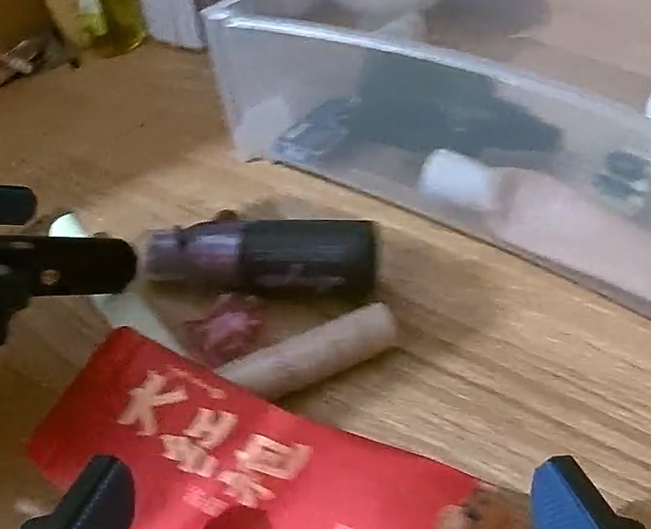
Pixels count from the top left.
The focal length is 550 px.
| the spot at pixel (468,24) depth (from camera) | 30.2 centimeters |
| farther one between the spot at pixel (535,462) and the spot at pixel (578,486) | the spot at pixel (535,462) |
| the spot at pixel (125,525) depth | 9.6 centimeters |
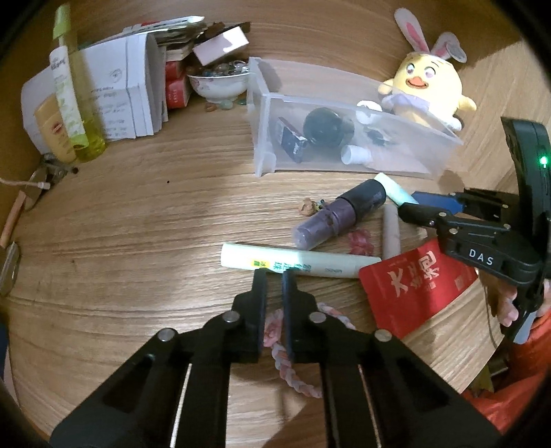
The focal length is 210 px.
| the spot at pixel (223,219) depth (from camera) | 15.6 centimeters |
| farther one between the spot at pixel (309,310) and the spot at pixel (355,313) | the spot at pixel (355,313) |
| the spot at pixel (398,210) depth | 17.7 centimeters |
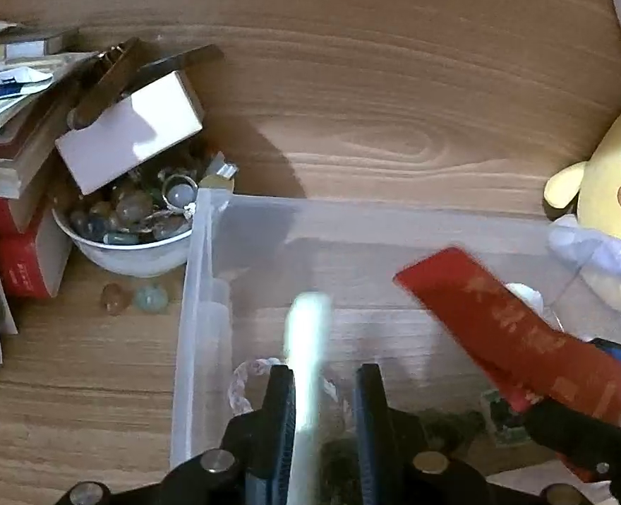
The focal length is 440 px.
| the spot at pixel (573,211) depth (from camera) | 34.1 centimeters |
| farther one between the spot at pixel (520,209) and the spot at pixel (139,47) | the spot at pixel (520,209) |
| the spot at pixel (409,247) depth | 23.2 centimeters |
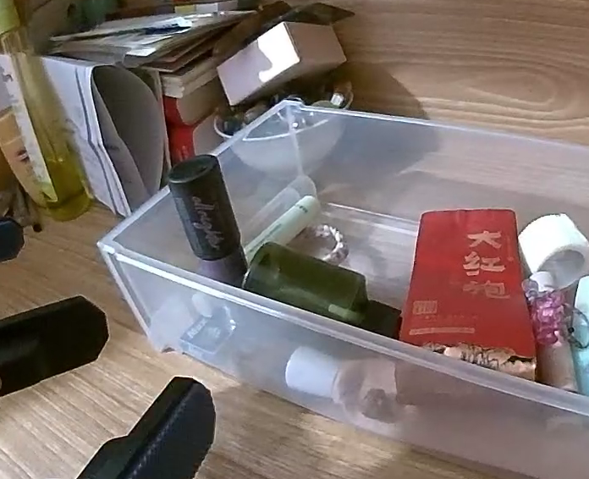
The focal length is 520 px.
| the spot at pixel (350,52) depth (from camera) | 40.5 centimeters |
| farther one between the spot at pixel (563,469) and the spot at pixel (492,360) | the spot at pixel (492,360) |
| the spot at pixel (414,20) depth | 36.0 centimeters |
